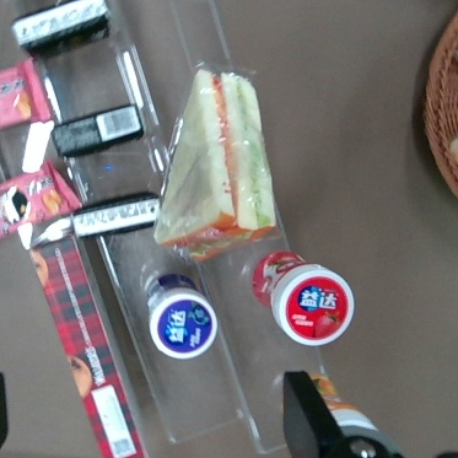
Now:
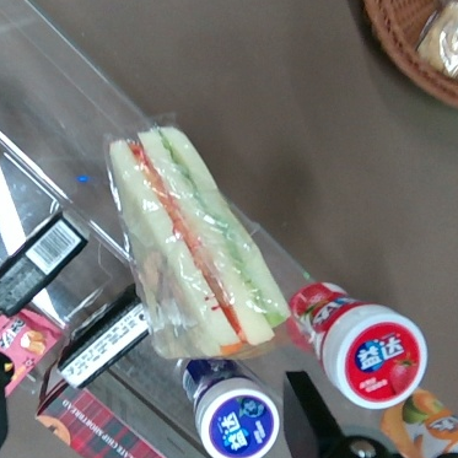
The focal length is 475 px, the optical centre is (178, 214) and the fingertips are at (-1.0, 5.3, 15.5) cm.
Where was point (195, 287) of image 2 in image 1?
[218, 174]
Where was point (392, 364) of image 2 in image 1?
[322, 313]
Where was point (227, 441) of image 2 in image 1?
[169, 331]
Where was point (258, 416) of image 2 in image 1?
[201, 325]
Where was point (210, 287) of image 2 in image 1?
[229, 179]
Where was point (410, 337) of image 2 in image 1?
[345, 300]
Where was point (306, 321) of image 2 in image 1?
[272, 268]
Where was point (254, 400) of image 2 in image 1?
[204, 311]
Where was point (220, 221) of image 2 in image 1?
[254, 148]
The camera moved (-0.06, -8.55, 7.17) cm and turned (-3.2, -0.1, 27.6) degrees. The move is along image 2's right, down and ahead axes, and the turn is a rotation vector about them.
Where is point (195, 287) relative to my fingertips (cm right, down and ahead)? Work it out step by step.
In image 1: (218, 174)
Lens distortion: small
With the camera's turn undone = (218, 174) rotated by (3.2, 0.1, -27.6) degrees = (190, 134)
Disparity in y = 134 - 287 = -153 px
Pixels from centre = 134 - 214 = -80 px
Depth = (focal length × move down - pixels from centre × move ahead) / disparity = (475 × (-8.55) - (-80) × 7.17) / (-153) = (-4061.25 - (-573.6)) / (-153) = -3487.65 / (-153) = 22.8 cm
Right of the camera = (x - centre x) × depth / focal length = (195 - 178) × 22.8 / 475 = 0.8 cm
Down from the camera = (y - centre y) × depth / focal length = (287 - 214) × 22.8 / 475 = 3.5 cm
From the fingertips = (right, down, depth) - fingertips = (0.8, 3.5, 22.8) - (-1.0, 5.3, 15.5) = (1.8, -1.8, 7.3) cm
Between the fingers? no
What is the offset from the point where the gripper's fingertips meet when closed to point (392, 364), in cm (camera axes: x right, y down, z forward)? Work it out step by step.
In image 1: (322, 313)
Lens distortion: small
With the camera's turn undone = (322, 313) rotated by (3.2, 0.1, -27.6) degrees = (345, 209)
Disparity in y = 209 - 364 = -155 px
Pixels from centre = 209 - 214 = -5 px
Depth = (focal length × move down - pixels from centre × move ahead) / disparity = (475 × (-8.55) - (-5) × 7.17) / (-155) = (-4061.25 - (-35.85)) / (-155) = -4025.4 / (-155) = 26.0 cm
Right of the camera ≈ 11.8 cm
Down from the camera ≈ 8.3 cm
From the fingertips = (right, down, depth) - fingertips = (11.8, 8.3, 26.0) - (-1.0, 5.3, 15.5) = (12.8, 3.0, 10.5) cm
Between the fingers? no
